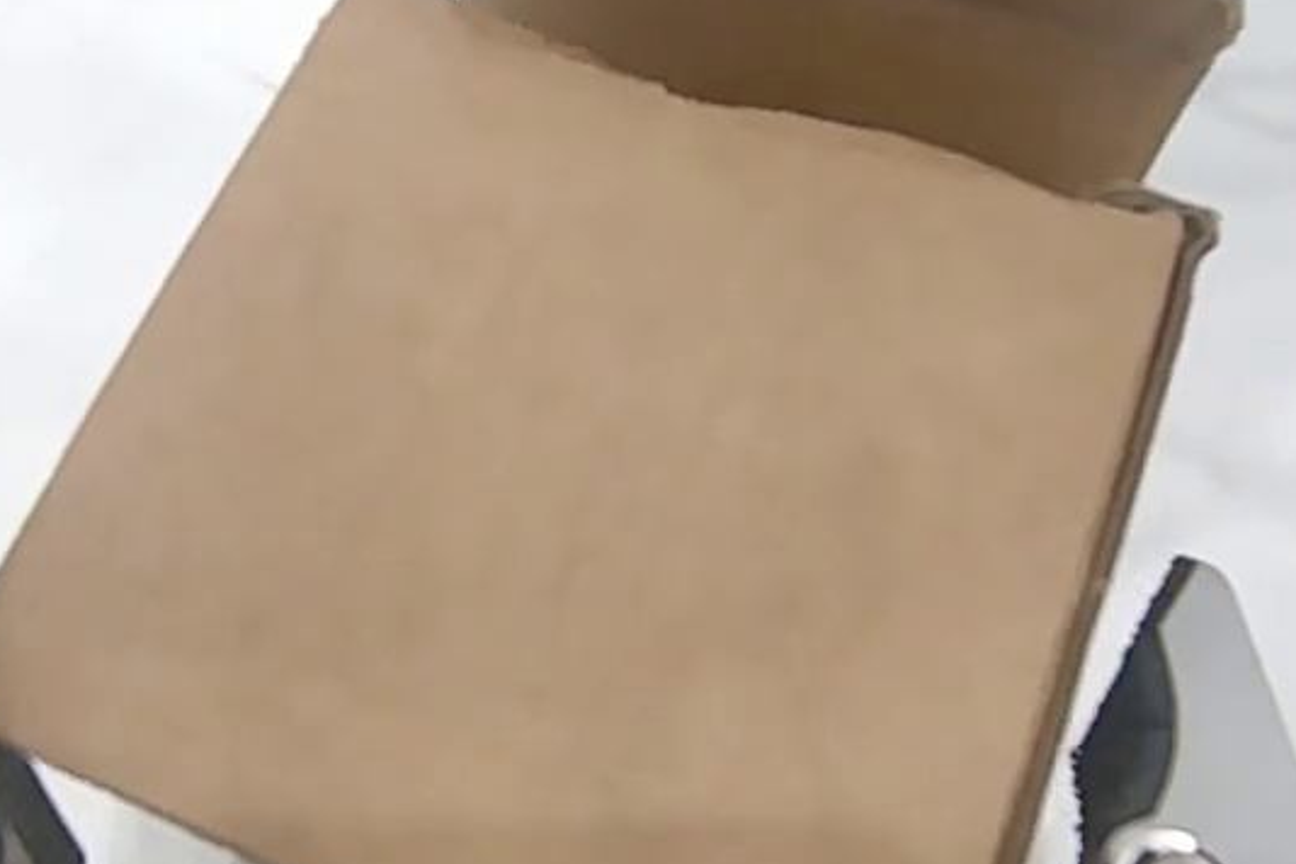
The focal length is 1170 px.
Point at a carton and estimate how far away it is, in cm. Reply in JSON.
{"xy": [629, 377], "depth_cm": 10.4}
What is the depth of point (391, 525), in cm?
9.6
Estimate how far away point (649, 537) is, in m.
0.096
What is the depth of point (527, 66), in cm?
11.9
